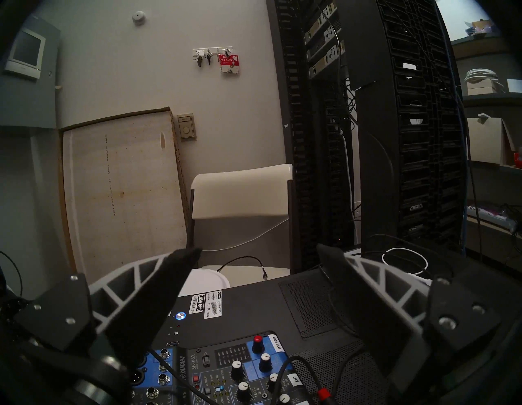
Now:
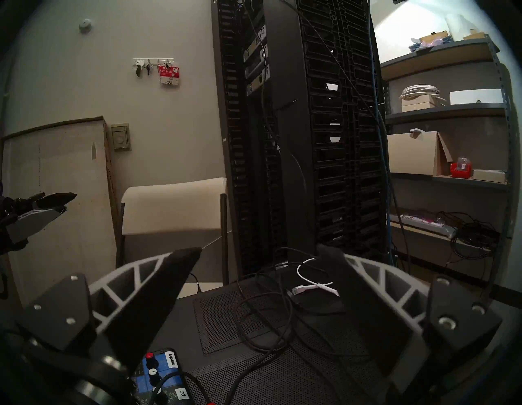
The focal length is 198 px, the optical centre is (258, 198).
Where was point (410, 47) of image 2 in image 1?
[467, 31]
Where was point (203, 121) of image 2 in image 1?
[263, 108]
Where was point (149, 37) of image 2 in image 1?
[206, 27]
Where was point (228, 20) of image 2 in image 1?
[284, 4]
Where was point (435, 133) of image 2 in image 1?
[500, 120]
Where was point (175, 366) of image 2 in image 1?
[282, 350]
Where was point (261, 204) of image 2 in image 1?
[323, 192]
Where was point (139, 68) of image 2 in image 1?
[199, 58]
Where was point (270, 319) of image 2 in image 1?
hidden
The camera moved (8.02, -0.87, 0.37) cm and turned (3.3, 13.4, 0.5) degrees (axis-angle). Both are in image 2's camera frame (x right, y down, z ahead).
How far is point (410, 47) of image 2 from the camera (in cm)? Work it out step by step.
In image 1: (467, 31)
Lens distortion: too large to triangulate
Depth by eye ≈ 97.7 cm
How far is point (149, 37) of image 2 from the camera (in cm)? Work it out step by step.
In image 1: (206, 27)
Lens distortion: too large to triangulate
Depth by eye ≈ 90.9 cm
